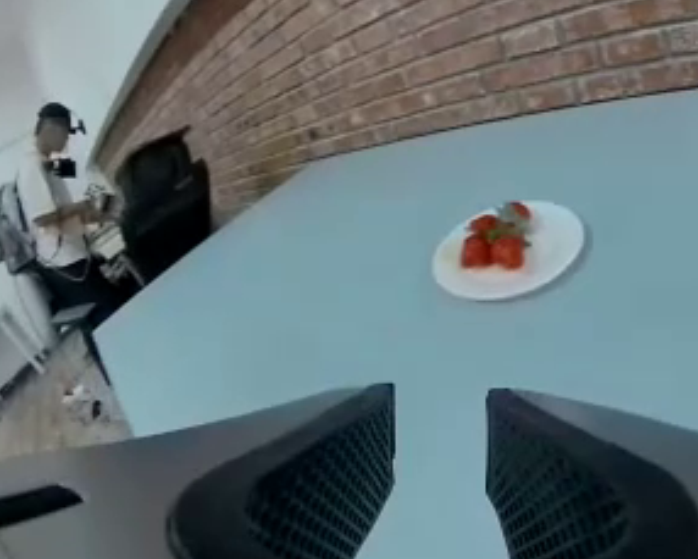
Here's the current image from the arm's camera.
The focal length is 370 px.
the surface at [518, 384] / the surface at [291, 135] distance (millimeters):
1105
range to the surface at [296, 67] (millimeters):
936
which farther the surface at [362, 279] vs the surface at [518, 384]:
surface at [362, 279]
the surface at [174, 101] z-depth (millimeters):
1564
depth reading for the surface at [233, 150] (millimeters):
1472
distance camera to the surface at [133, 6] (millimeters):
1053
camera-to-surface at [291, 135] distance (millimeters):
1150
